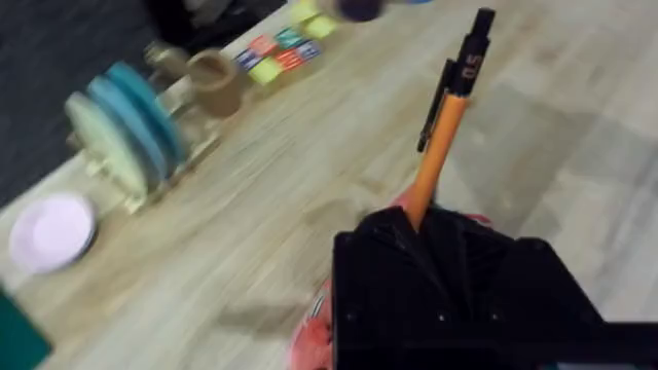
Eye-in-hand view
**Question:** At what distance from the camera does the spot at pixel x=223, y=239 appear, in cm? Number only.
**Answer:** 41

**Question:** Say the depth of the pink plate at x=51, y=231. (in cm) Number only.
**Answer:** 40

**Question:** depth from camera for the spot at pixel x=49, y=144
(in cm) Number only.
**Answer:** 140

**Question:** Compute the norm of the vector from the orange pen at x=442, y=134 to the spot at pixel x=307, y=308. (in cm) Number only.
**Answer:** 27

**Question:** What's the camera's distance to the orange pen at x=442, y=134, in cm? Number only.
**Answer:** 18

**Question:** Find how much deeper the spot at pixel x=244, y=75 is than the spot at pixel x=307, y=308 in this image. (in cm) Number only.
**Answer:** 10

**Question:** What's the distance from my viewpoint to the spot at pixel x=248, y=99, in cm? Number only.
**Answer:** 49

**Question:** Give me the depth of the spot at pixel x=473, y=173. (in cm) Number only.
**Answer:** 46

